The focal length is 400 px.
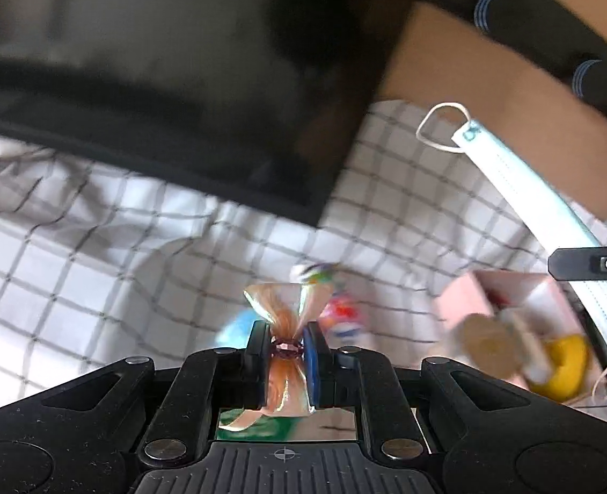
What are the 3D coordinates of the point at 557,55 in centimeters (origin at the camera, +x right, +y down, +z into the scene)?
(28.4, -20.7, 33.9)

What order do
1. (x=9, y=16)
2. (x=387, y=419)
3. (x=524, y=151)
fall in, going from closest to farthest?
1. (x=387, y=419)
2. (x=9, y=16)
3. (x=524, y=151)

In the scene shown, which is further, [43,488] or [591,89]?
[591,89]

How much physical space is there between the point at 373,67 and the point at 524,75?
22.4cm

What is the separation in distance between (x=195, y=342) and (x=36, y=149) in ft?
0.897

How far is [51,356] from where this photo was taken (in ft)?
0.867

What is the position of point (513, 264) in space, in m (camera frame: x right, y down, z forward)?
(0.292, 0.026, 0.501)

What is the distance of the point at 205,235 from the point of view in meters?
0.413

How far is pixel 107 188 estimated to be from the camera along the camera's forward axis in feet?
1.350

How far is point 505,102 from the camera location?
1.314 feet

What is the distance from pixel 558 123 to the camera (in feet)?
1.318

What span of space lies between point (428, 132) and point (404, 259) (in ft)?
0.509

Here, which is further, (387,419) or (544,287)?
(544,287)

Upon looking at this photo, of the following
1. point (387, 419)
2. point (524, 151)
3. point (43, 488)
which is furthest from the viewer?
point (524, 151)

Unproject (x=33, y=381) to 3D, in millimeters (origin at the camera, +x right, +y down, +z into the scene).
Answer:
(-215, 111, 256)

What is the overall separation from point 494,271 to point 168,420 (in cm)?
48.7

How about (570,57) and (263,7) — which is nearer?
(263,7)

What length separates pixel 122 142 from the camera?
1.083 feet

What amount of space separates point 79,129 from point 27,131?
6.4 cm

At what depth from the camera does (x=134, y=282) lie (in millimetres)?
324

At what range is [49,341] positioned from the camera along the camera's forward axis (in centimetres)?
26.9

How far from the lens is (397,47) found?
10.60 inches

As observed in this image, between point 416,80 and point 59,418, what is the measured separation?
43.9 cm
